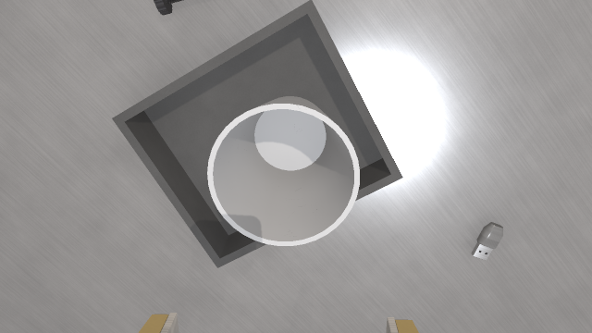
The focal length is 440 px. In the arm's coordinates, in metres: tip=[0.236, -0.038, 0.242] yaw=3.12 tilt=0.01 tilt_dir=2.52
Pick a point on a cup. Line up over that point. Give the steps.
Cup: pixel (283, 173)
Going straight down, the gripper lands at: (297, 158)
Offset right in the picture ≈ -0.010 m
Offset up in the picture ≈ -0.010 m
Picture right, in the arm's axes = (cos(yaw), sin(yaw)) = (cos(3.12), sin(3.12)) = (-1.000, 0.022)
Picture up, in the arm's axes = (-sin(yaw), cos(yaw)) = (-0.022, -1.000)
Move = offset right · picture right + offset up · picture up = -0.010 · (-1.000, 0.022) + (-0.010) · (-0.022, -1.000) = (0.010, 0.010) m
Target = tip + move = (0.236, -0.038) + (0.010, 0.010) = (0.246, -0.028) m
Length of the move = √(0.010² + 0.010²) = 0.014 m
Lined up to begin with (within 0.02 m)? 0.014 < 0.02, so yes
